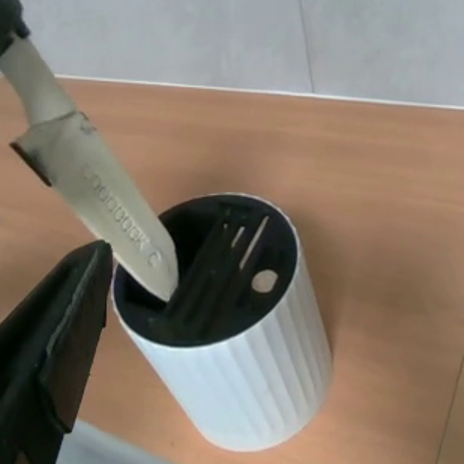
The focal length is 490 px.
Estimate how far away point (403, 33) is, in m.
0.648
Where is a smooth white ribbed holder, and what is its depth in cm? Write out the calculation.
Location: (233, 344)
Edge pixels: (159, 374), (305, 268)
Span in the image = √((305 − 159)² + (374 − 268)²) = 180 px
Actual span ≈ 13.9 cm
Distance = focal length × actual span / span in the image = 490 × 13.9 / 180 = 37.8 cm
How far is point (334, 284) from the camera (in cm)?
59.5
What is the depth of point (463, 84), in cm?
66.5
